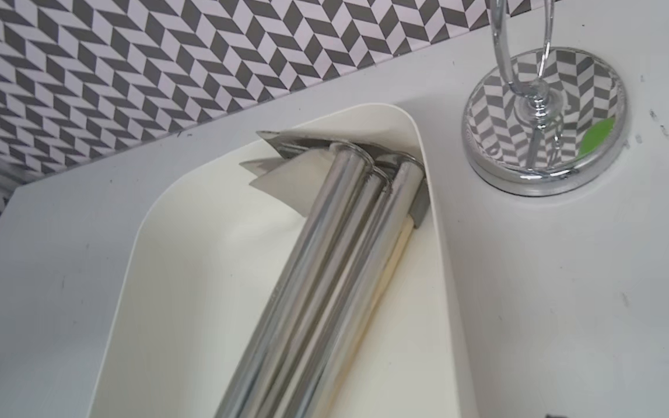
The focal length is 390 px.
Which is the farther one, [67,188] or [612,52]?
[67,188]

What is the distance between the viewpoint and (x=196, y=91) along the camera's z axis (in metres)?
0.58

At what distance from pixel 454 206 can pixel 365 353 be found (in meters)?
0.14

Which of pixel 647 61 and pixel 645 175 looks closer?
pixel 645 175

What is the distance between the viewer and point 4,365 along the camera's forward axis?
50.3cm

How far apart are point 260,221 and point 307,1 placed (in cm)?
24.0

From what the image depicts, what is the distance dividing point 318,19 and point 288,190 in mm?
218

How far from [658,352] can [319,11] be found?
45.1 cm

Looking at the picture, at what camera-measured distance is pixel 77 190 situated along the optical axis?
622 mm

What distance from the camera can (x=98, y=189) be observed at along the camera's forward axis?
598 mm

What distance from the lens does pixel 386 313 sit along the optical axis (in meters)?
0.31

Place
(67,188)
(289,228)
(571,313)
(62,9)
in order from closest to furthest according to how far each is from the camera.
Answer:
1. (571,313)
2. (289,228)
3. (62,9)
4. (67,188)

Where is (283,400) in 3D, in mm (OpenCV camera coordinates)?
(-30, 116, 269)

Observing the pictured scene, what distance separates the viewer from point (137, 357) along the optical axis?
33.7 centimetres

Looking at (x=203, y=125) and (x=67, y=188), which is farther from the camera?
(x=67, y=188)

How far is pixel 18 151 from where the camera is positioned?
0.72 meters

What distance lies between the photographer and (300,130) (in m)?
0.35

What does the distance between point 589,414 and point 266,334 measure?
210 millimetres

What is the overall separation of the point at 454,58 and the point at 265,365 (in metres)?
0.34

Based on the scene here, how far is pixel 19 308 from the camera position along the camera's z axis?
54.2 cm

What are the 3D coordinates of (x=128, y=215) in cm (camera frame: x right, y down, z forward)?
(-23.7, 0.8, 53.9)

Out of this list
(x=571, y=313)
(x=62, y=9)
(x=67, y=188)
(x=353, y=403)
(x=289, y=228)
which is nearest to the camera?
(x=571, y=313)

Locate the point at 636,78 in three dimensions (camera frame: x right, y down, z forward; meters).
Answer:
(0.269, -0.110, 0.301)
